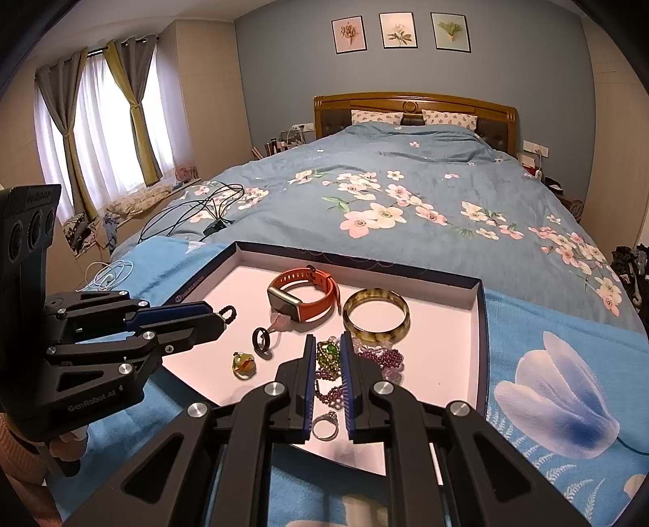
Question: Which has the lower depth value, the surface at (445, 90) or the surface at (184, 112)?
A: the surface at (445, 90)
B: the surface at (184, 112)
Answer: A

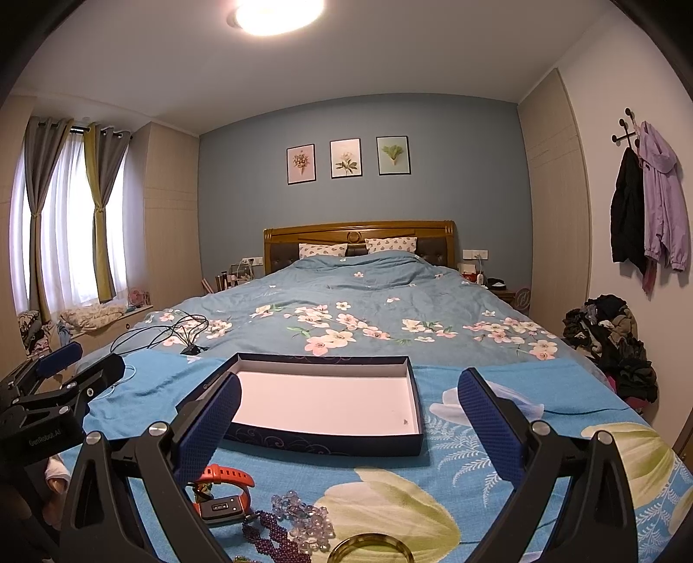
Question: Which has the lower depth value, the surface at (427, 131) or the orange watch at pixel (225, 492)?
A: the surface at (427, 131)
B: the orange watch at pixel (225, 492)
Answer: B

